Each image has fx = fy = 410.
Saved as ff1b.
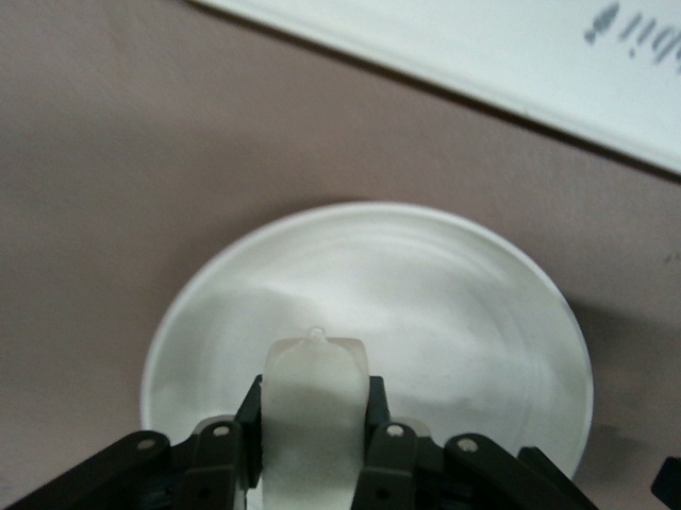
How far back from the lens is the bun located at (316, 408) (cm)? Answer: It's 12.2 cm away.
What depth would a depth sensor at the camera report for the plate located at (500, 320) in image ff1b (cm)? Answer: Maybe 18.7 cm.
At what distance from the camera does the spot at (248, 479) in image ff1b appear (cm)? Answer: About 12.4 cm from the camera.
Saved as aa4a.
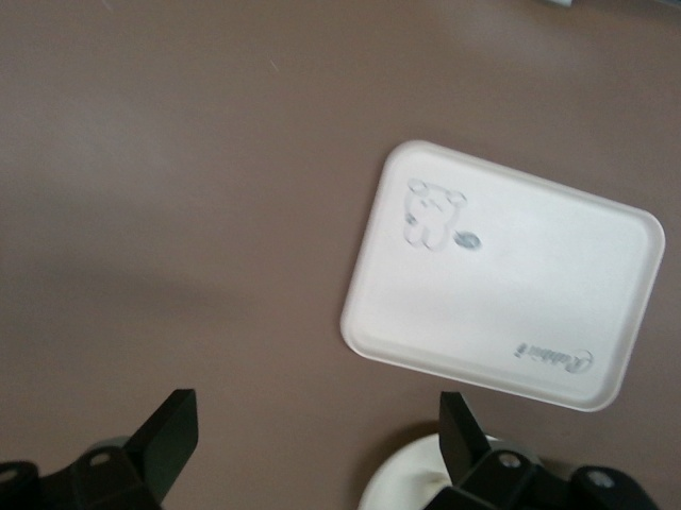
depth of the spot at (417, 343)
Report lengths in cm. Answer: Maybe 41.9 cm.
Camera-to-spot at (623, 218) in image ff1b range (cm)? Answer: I'd say 18.4 cm.
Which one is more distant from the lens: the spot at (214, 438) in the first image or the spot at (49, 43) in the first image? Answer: The spot at (49, 43) in the first image.
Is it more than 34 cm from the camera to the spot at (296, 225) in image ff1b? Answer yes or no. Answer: No.
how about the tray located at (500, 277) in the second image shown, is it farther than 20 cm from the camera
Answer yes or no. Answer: Yes.
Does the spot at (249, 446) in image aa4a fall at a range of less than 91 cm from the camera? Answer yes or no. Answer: Yes.
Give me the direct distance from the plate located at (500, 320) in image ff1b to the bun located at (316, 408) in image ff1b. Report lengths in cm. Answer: 10.4 cm or so.
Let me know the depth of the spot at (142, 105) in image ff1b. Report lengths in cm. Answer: Its depth is about 16.7 cm.
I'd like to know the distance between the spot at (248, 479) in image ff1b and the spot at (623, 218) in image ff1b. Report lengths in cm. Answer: About 18.7 cm.
